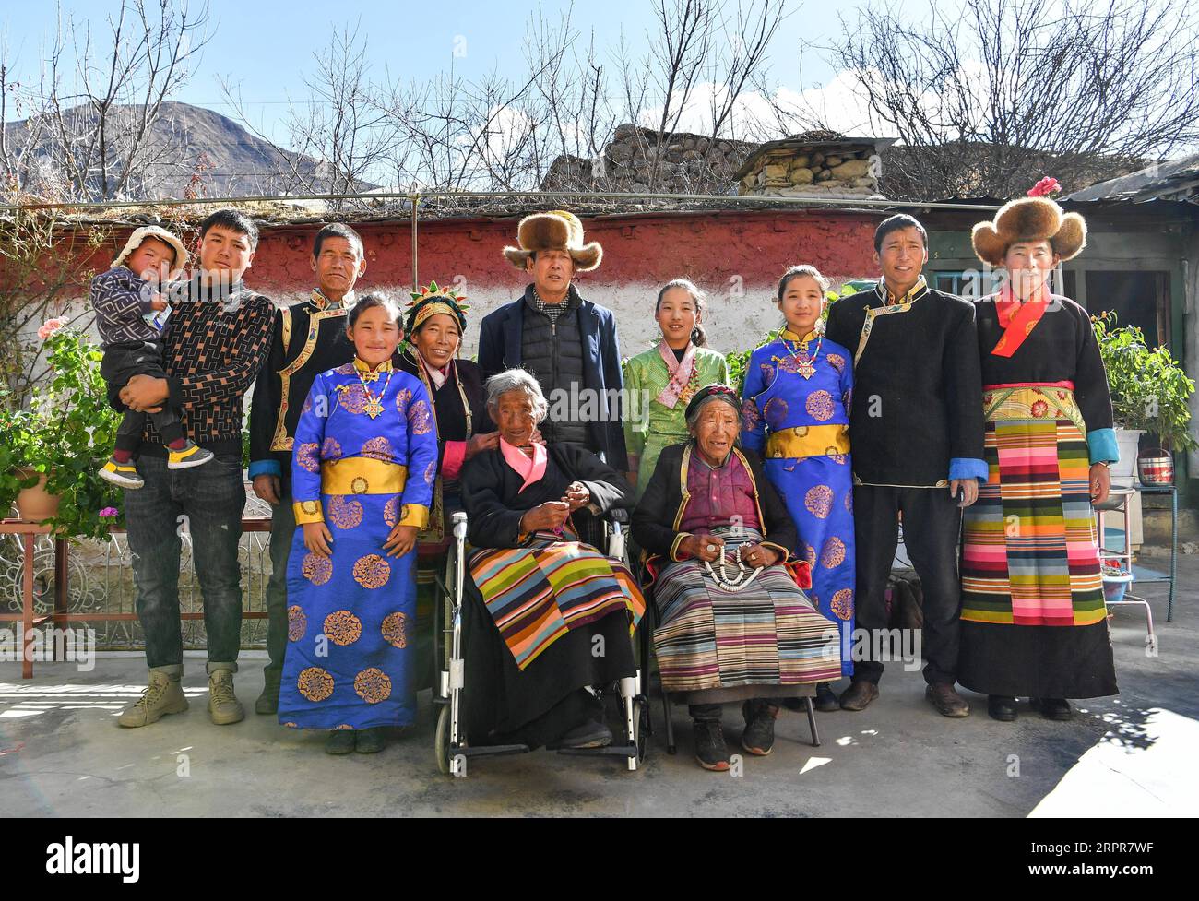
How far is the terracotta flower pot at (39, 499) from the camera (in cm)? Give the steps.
Opposite edges: (30, 469), (30, 522)
Actual size: about 30.5 cm
Size in the image = 522 - 469 = 53 px
Focal length: about 840 px
Depth = focal length * actual size / size in the image = 840 * 30.5 / 53 = 483.4 cm
